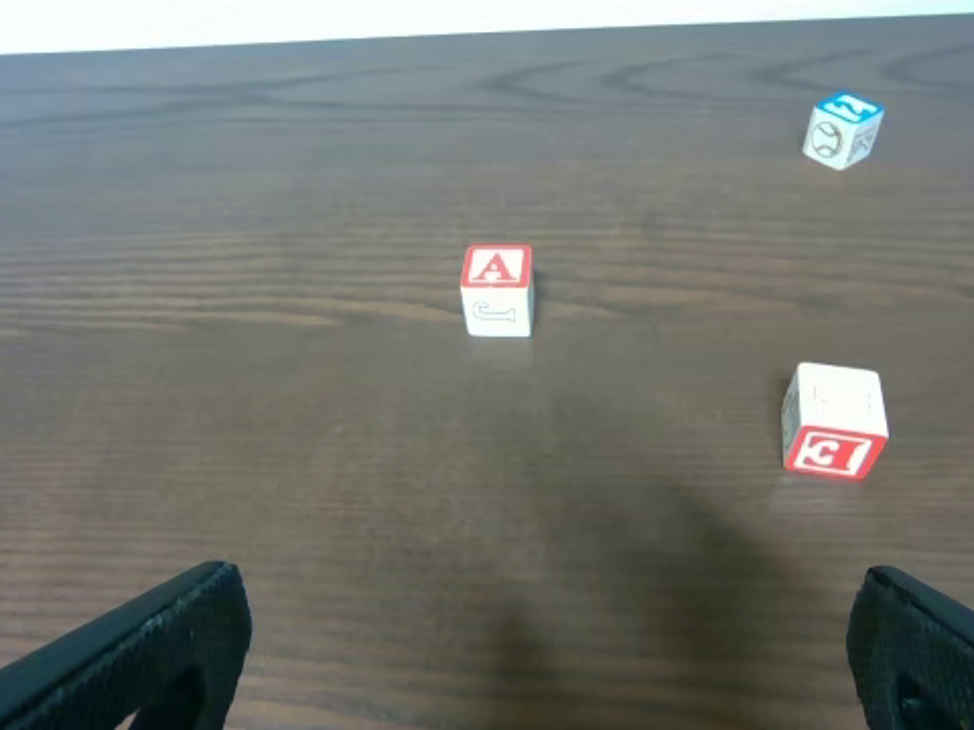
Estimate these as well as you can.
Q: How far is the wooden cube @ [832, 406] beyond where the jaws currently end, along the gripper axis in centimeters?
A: 13.7 cm
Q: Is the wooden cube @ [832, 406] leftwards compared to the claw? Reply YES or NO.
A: NO
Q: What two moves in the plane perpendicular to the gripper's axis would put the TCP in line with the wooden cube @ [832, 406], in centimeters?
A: 10.5 cm right and 4.6 cm down
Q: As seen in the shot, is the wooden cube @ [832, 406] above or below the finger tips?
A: above
